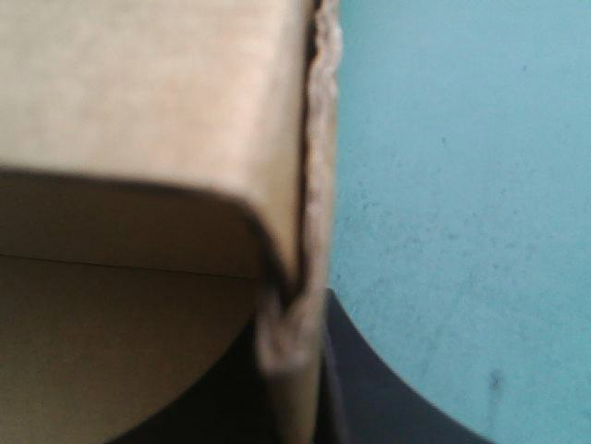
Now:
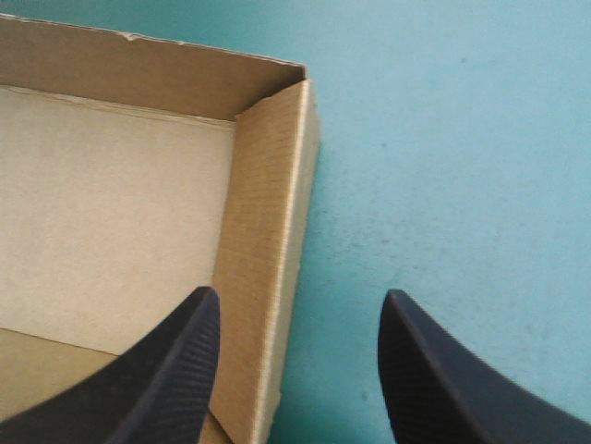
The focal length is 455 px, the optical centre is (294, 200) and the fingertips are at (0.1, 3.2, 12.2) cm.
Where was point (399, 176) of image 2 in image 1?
[464, 169]
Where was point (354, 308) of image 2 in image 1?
[415, 314]
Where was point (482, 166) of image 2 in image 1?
[563, 160]
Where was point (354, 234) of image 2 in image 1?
[412, 228]
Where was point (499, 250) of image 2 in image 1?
out of view
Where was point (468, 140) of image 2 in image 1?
[542, 136]
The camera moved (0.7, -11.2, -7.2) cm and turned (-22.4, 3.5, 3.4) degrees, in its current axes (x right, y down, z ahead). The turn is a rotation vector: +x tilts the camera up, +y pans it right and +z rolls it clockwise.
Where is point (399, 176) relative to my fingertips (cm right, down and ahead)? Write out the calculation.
In image 1: (464, 169)
Lens distortion: small
Corrected for the turn = (464, 169) rotated by (22.4, -3.5, -3.4) degrees = (442, -33)
Disparity in y = -33 - 176 = -209 px
Pixels from centre = -33 - 200 = -233 px
Depth = (focal length · move down - pixels from centre · move ahead) / disparity = (455 · (-11.2) - (-233) · (-7.2)) / (-209) = (-5096 - 1677.6) / (-209) = -6773.6 / (-209) = 32.4 cm
Right of the camera = (x - centre x) · depth / focal length = (399 - 294) · 32.4 / 455 = 7.5 cm
Down from the camera = (y - centre y) · depth / focal length = (176 - 200) · 32.4 / 455 = -1.7 cm
From the fingertips = (right, down, depth) - fingertips = (7.5, -1.7, 32.4) - (0.1, 3.2, 12.2) = (7.4, -4.9, 20.2) cm
Between the fingers? no
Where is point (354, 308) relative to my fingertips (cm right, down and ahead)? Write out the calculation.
In image 1: (415, 314)
Lens distortion: small
Corrected for the turn = (415, 314) rotated by (22.4, -3.5, -3.4) degrees = (385, 127)
Disparity in y = 127 - 308 = -181 px
Pixels from centre = 127 - 200 = -73 px
Depth = (focal length · move down - pixels from centre · move ahead) / disparity = (455 · (-11.2) - (-73) · (-7.2)) / (-181) = (-5096 - 525.6) / (-181) = -5621.6 / (-181) = 31.1 cm
Right of the camera = (x - centre x) · depth / focal length = (354 - 294) · 31.1 / 455 = 4.1 cm
Down from the camera = (y - centre y) · depth / focal length = (308 - 200) · 31.1 / 455 = 7.4 cm
From the fingertips = (right, down, depth) - fingertips = (4.1, 7.4, 31.1) - (0.1, 3.2, 12.2) = (4.0, 4.2, 18.9) cm
Between the fingers? no
